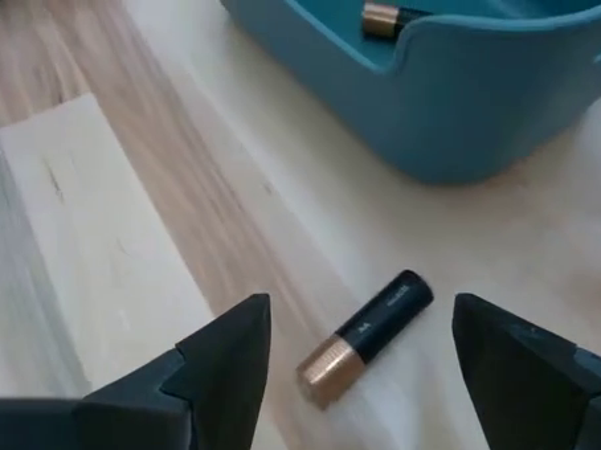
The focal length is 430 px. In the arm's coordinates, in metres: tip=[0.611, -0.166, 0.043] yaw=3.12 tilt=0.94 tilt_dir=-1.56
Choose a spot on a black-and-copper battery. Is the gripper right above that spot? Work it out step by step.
Black-and-copper battery: pixel (364, 338)
Spot straight below the gripper: (359, 344)
Gap right in the picture ≈ 0.001 m
Gap up in the picture ≈ 0.002 m
Picture right, in the arm's axes = (cos(yaw), sin(yaw)) = (cos(3.12), sin(3.12)) = (-1.000, 0.022)
Picture up, in the arm's axes = (-sin(yaw), cos(yaw)) = (-0.022, -1.000)
Move = gap right × picture right + gap up × picture up = 0.001 × (-1.000, 0.022) + 0.002 × (-0.022, -1.000) = (-0.001, -0.002) m
Target = tip + move = (0.611, -0.166) + (-0.001, -0.002) = (0.610, -0.168) m
Distance to move = √((-0.001)² + (-0.002)²) = 0.002 m
Lined up (within 0.02 m)? 0.002 < 0.02, so yes
